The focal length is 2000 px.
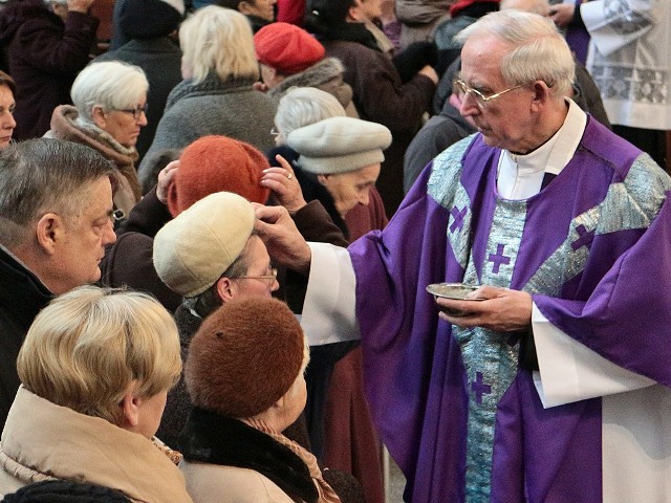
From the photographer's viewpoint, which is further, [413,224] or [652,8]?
[652,8]

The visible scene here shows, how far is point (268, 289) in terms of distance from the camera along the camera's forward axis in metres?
5.33

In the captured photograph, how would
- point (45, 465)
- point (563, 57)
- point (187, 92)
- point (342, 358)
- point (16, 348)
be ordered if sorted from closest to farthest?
point (45, 465), point (16, 348), point (563, 57), point (342, 358), point (187, 92)

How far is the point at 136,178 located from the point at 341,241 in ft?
7.10

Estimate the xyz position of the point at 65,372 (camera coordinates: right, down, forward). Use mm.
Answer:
(-522, 234, 3862)

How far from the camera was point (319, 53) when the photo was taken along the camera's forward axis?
9.51 metres

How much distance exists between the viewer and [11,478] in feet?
12.4

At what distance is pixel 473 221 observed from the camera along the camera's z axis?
6.05 metres

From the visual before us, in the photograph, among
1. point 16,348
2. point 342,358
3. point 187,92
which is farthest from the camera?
point 187,92

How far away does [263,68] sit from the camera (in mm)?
9911

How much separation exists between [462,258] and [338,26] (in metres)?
4.50

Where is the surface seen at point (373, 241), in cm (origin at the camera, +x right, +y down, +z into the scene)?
(12, -3, 625)

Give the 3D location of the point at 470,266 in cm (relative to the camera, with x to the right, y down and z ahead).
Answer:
(40, 5, 598)

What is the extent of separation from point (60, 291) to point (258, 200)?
140cm

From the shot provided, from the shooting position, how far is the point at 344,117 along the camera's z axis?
7737 mm

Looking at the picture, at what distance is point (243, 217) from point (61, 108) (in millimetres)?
3582

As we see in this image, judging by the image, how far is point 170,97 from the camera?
9475mm

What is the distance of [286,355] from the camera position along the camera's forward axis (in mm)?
4376

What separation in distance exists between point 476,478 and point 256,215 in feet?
3.43

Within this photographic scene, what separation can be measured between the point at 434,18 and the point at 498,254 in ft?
21.2

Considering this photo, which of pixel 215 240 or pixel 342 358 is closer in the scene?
pixel 215 240

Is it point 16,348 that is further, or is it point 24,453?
point 16,348

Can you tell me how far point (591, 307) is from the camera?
5466mm
